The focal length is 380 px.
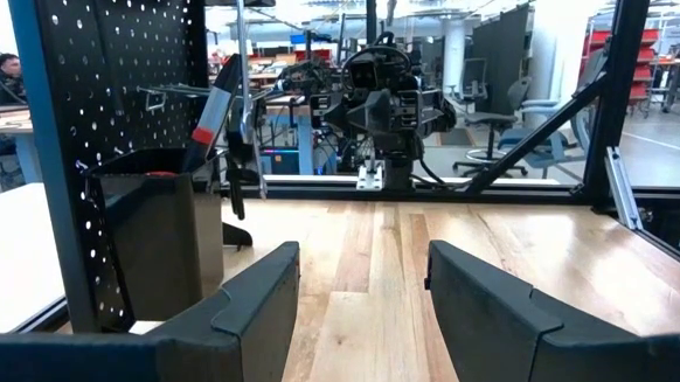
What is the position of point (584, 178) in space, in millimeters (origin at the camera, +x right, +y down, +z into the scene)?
(449, -24, 696)

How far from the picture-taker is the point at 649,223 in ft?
2.27

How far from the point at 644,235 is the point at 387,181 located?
1.372 ft

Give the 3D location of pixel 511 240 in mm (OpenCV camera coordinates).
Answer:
(259, 74, 574)

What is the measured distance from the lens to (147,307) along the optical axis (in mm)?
322

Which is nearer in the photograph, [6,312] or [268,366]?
[268,366]

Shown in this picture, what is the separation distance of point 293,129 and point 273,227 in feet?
5.92

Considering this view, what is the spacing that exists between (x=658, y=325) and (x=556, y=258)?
0.14 m

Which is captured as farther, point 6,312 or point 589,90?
point 589,90

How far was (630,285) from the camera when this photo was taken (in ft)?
1.48

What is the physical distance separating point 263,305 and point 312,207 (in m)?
0.66

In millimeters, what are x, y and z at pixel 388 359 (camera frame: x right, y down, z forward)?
(44, 153, 344)

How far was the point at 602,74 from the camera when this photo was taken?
0.63 metres

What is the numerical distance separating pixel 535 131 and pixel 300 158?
1.84 m

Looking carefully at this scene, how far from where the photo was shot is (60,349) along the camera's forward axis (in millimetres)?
34

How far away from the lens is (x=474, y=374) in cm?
7.9

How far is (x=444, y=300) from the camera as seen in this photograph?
93 millimetres

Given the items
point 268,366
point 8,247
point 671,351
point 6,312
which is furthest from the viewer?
point 8,247

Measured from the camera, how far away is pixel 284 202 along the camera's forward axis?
759mm

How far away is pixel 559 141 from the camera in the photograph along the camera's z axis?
2.57 m

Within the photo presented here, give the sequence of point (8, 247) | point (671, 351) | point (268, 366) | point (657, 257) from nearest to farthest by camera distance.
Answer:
point (671, 351)
point (268, 366)
point (657, 257)
point (8, 247)

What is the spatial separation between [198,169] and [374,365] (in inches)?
8.98

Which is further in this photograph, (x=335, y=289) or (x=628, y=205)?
(x=628, y=205)
